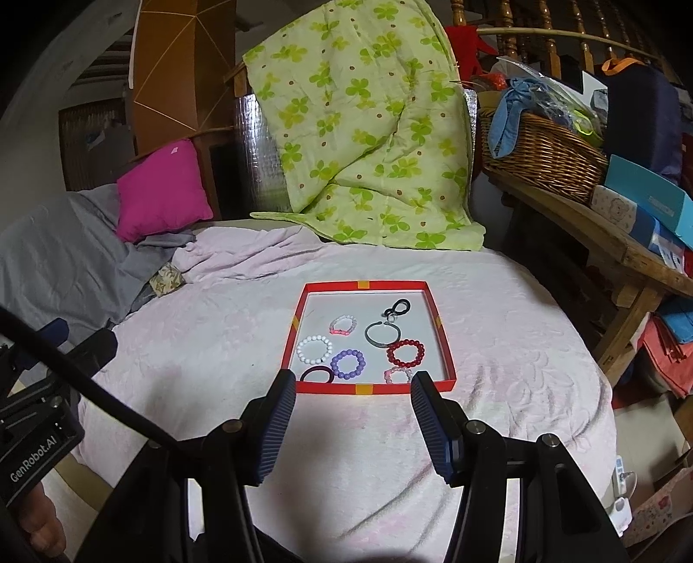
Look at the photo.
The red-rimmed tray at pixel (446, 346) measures 0.282 metres across.
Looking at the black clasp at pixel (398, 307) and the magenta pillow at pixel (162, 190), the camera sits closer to the black clasp.
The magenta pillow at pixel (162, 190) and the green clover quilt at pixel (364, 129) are 0.765 metres apart.
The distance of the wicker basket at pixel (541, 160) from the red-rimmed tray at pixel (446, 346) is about 0.614 metres.
